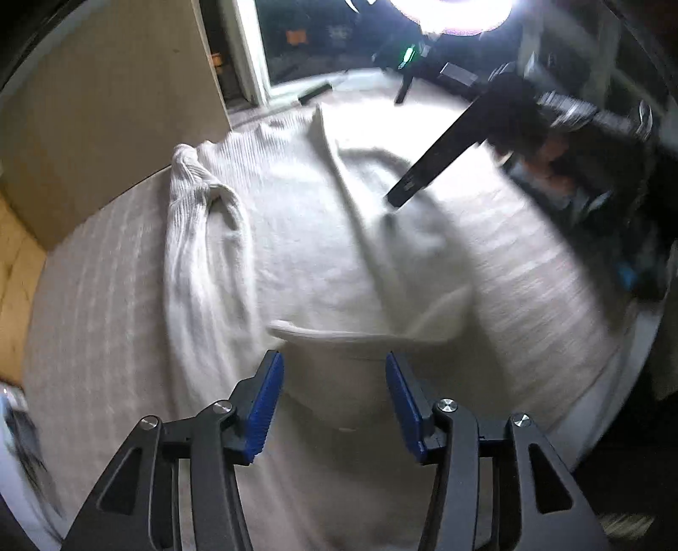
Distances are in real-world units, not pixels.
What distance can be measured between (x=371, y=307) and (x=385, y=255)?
0.157 ft

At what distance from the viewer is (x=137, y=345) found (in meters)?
0.20

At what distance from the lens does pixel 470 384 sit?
162 millimetres

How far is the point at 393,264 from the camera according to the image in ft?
0.68

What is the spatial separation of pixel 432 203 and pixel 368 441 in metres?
0.22

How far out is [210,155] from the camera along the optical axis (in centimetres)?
29.7

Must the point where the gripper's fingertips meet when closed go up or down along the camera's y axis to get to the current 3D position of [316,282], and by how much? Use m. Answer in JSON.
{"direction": "up", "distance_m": 0.038}

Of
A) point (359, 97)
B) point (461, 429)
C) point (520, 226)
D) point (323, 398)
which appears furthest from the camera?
point (359, 97)

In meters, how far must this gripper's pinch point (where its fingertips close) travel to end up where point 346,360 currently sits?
0.04

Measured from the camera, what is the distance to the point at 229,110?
37.3 centimetres

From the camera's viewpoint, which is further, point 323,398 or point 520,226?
point 520,226

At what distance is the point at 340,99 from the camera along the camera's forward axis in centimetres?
38.8

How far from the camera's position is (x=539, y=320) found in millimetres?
179

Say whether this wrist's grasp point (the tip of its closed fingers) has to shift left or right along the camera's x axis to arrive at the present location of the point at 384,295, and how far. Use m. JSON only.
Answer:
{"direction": "right", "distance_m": 0.036}

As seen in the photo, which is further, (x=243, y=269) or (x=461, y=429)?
(x=243, y=269)

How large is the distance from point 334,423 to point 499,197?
284 mm

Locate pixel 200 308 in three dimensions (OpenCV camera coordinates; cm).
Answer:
(-11.0, 1.8, 19.1)

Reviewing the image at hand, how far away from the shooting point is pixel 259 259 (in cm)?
21.8

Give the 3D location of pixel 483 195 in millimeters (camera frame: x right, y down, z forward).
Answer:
(166, -102, 247)

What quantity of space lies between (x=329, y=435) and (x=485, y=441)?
0.11 m

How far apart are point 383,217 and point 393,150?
0.396 feet

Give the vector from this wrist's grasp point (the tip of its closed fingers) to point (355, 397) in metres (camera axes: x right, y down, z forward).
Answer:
(0.012, 0.036, 0.024)

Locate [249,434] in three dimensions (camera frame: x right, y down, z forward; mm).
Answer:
(-27, 46, 69)

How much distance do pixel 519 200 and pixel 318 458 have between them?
33.0 cm

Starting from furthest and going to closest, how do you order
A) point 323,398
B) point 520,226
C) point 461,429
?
point 520,226 > point 323,398 > point 461,429

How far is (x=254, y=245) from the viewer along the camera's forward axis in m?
0.23
